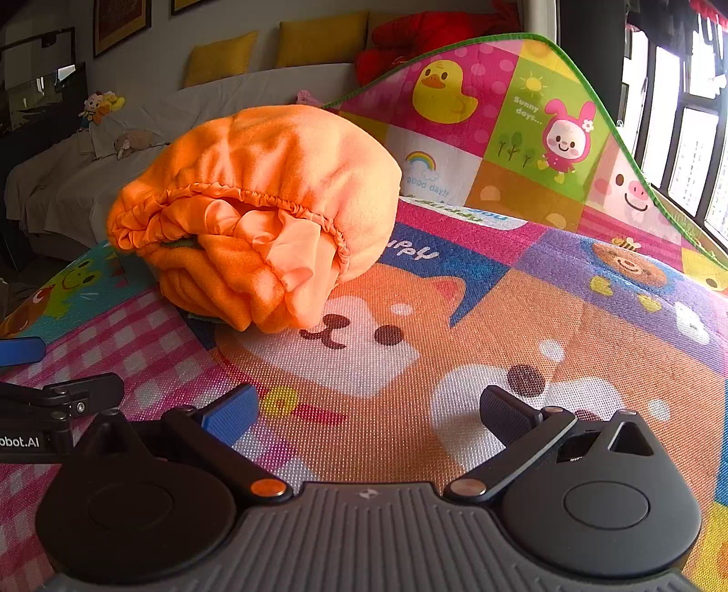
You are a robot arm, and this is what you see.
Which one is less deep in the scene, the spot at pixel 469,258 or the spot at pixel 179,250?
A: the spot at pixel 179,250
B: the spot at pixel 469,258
A

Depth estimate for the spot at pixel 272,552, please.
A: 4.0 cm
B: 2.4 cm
A

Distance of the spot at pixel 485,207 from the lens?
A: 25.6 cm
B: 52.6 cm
B

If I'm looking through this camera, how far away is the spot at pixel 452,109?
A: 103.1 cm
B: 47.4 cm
B

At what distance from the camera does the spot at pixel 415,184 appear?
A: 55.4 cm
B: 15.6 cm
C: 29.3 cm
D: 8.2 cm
A

